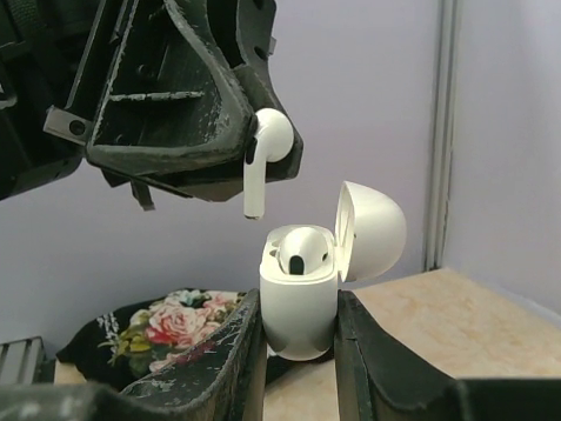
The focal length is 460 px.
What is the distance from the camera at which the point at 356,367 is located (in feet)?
0.276

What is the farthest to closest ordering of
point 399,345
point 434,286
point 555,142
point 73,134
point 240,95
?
point 434,286 → point 555,142 → point 73,134 → point 240,95 → point 399,345

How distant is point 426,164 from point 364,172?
0.143 m

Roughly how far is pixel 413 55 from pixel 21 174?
722mm

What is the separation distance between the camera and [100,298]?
743mm

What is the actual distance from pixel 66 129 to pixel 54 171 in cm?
13.4

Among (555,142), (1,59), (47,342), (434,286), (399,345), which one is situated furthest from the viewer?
(434,286)

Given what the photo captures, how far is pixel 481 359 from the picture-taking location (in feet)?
1.991

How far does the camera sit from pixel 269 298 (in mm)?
115

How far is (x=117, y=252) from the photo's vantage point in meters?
0.735

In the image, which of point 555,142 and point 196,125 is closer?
point 196,125

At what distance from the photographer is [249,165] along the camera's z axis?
133 mm

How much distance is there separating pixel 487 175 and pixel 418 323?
30.4 cm

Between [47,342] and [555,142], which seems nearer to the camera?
[555,142]

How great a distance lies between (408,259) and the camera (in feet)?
3.089

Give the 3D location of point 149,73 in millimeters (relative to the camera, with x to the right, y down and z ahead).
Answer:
(-52, -54, 192)

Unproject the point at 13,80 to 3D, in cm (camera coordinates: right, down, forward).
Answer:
(-14.7, -7.1, 27.0)

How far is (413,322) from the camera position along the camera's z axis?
708 millimetres

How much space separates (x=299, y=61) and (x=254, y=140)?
0.665m

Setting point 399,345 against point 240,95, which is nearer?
point 399,345

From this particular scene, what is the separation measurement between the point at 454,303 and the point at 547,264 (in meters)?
0.162

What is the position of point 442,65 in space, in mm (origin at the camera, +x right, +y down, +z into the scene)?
(297, -265, 833)

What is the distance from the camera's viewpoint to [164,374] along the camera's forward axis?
3.33 inches
